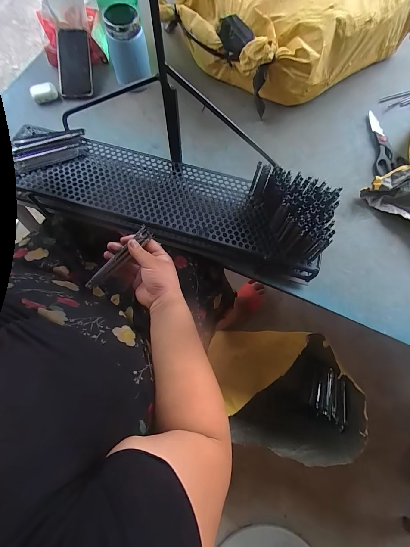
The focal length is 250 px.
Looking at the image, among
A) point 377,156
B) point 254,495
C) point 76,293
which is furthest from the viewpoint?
point 254,495

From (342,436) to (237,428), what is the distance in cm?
27.8

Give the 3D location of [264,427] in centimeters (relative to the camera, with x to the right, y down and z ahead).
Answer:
(16.1, 41.4, 67.8)

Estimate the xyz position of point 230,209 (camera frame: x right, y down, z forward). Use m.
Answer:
(0.045, -0.114, 0.447)

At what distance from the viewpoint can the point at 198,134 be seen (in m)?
0.61

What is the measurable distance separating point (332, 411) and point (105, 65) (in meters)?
1.09

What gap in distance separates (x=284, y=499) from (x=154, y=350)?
77.3 centimetres

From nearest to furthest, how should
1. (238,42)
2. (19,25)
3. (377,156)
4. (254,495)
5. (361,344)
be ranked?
(238,42) < (377,156) < (254,495) < (361,344) < (19,25)

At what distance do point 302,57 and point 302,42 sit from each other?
31 millimetres

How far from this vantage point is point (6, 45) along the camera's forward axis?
120.9 centimetres

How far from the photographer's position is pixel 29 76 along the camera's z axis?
0.59 meters

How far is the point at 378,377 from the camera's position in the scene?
0.83m

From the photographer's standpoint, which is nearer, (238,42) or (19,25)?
(238,42)

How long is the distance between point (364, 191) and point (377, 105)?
0.28 meters

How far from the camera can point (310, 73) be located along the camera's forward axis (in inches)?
20.45

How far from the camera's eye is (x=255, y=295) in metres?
0.92

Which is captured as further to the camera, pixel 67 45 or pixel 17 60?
pixel 17 60

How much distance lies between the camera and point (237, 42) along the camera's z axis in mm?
529

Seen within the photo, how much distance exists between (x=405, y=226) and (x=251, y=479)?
82.6 cm

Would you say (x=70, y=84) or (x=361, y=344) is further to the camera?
(x=361, y=344)

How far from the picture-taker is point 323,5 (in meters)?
0.51

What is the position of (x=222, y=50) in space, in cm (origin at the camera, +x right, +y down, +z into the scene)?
(3.9, -49.8, 56.3)

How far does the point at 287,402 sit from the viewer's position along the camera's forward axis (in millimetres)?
733
